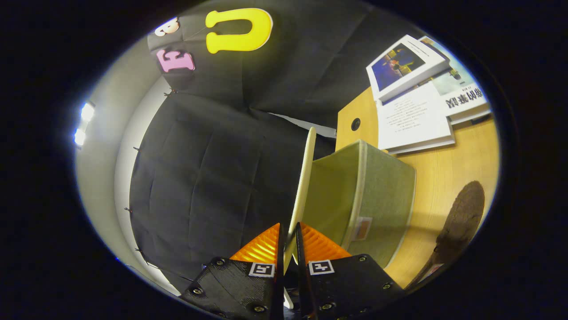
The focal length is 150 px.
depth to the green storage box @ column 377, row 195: 177 mm.
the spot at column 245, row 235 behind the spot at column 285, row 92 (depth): 151 mm.
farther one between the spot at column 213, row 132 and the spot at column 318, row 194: The spot at column 213, row 132.
